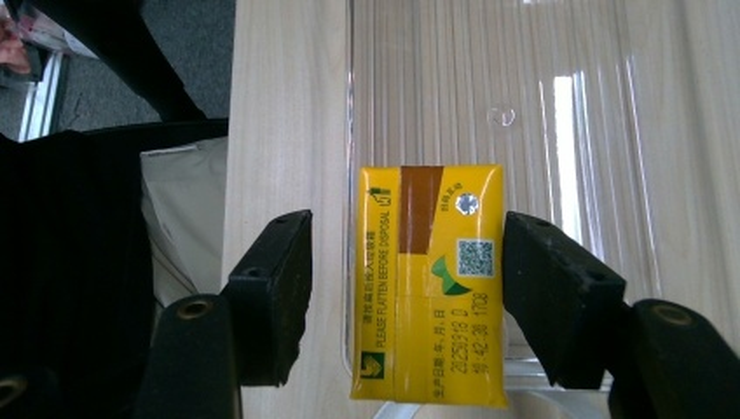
Operator: How far from the camera would you say the yellow rectangular drink carton seen at (431,283) is (cm)? No need to be exact. Reply in plain English.
Robot: It's about 10cm away.
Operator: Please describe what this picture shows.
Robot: A black two-fingered gripper is positioned around a small yellow carton with printed text and a QR code, above a clear ribbed plastic tray on a light wooden surface.
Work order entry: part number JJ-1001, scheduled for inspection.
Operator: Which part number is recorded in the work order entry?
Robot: The recorded part number is JJ-1001.
Operator: I'd like to know the distance between the yellow rectangular drink carton seen at (431,283) and the point at (82,110). In cm, please. No need to be exact. Reply in plain English.
Robot: It comes to 125cm.
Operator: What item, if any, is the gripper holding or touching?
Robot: A yellow carton
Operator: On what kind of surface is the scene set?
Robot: A light wood-grain tabletop
